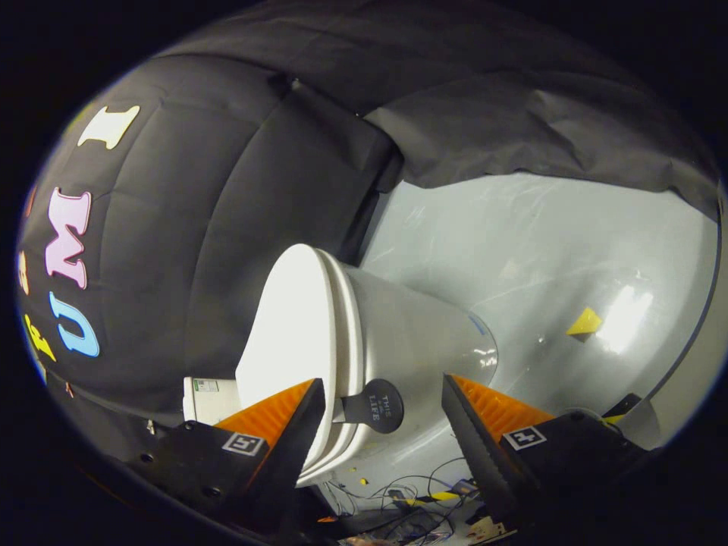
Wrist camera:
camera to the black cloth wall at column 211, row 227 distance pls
63.3 cm

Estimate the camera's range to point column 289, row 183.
71.8 cm

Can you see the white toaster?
no

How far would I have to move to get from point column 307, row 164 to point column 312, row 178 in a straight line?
6.0 cm

